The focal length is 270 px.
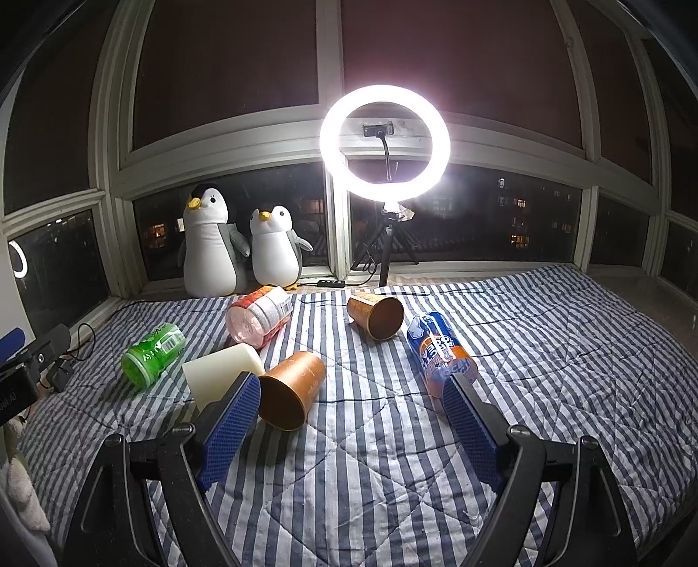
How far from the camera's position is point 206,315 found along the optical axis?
1.756 feet

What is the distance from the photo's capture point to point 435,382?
29.5cm

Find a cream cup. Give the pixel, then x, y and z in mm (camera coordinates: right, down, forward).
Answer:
(220, 375), at (-153, 86, 283)

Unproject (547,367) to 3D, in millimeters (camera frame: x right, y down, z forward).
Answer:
(306, 102, 327)

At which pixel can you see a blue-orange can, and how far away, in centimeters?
(442, 352), 30.5 centimeters

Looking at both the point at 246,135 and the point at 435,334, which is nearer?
the point at 435,334

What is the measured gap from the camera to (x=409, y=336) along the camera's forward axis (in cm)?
38.5

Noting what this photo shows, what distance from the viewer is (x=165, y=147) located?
52.1cm

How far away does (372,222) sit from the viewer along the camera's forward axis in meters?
0.685

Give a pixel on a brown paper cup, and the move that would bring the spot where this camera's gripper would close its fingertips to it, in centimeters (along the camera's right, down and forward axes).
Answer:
[293,389], offset (-5.8, 5.1, 12.9)

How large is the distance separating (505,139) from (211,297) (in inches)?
35.23

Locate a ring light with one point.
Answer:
[385,144]

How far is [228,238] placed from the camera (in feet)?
1.972

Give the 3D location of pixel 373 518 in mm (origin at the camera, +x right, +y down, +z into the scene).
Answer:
(21, 192, 182)

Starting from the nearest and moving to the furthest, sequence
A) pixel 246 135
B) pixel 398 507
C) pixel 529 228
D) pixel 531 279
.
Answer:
pixel 398 507 → pixel 246 135 → pixel 531 279 → pixel 529 228

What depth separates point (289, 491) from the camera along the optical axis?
0.682ft

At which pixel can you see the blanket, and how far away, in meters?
[349, 471], 0.231 meters

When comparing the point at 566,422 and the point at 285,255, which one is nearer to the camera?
the point at 566,422

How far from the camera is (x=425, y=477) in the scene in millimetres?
218

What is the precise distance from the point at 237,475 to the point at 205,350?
26.7 cm

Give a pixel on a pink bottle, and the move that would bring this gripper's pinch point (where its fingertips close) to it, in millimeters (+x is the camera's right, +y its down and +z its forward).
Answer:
[260, 319], offset (-139, -10, 266)

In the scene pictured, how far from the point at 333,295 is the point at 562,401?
49.2 centimetres

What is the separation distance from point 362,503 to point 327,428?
4.08 inches
